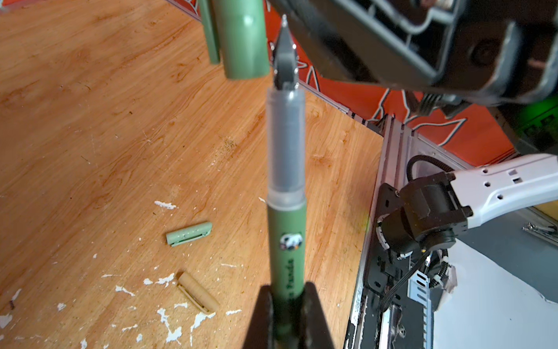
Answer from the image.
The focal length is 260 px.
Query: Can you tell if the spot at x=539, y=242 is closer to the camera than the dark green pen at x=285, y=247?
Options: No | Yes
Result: No
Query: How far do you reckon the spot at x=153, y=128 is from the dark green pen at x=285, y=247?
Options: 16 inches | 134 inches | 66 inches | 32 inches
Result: 16 inches
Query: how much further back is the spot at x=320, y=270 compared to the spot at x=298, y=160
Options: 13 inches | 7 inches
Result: 13 inches
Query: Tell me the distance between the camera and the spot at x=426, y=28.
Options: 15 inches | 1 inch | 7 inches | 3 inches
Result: 3 inches
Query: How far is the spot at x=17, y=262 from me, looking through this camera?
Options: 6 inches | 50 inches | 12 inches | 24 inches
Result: 12 inches
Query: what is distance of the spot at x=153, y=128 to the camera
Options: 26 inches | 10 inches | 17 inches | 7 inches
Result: 17 inches
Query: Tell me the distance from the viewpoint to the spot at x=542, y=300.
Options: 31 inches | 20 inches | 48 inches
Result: 20 inches
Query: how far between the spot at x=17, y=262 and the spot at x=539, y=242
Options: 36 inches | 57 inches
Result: 36 inches
